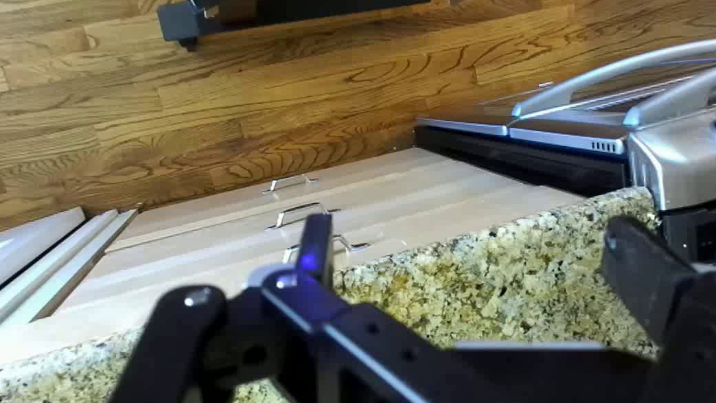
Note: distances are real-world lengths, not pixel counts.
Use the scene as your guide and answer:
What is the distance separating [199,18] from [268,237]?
66.2cm

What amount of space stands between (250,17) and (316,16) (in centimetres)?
16.7

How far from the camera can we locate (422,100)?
57.92 inches

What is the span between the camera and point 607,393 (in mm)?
84

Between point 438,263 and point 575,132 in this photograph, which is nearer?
point 438,263

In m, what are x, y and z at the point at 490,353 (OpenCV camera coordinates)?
(0.025, 0.029, 0.096)

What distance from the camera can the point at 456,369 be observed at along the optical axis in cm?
7.9

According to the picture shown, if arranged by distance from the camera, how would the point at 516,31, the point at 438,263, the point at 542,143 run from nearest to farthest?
1. the point at 438,263
2. the point at 542,143
3. the point at 516,31

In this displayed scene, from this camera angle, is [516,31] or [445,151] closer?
[445,151]

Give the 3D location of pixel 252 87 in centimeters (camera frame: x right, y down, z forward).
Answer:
(-28.3, -30.7, 136.2)

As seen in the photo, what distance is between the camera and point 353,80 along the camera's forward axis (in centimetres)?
141.6

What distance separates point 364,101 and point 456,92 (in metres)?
0.282

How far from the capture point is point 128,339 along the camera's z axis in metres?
0.478

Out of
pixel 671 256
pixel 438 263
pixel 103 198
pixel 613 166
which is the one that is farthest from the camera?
pixel 103 198

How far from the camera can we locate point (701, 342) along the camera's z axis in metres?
0.087

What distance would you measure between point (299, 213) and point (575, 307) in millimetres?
489

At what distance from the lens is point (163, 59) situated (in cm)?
130.3

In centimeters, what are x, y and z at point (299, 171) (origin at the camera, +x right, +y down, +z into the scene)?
(-16.5, -8.6, 143.4)

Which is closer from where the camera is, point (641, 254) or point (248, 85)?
point (641, 254)

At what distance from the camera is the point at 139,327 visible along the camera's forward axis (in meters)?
0.488

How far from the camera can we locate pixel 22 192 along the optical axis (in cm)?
129.7

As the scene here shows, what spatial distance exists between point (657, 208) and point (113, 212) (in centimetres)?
123.4

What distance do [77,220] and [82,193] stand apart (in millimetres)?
80
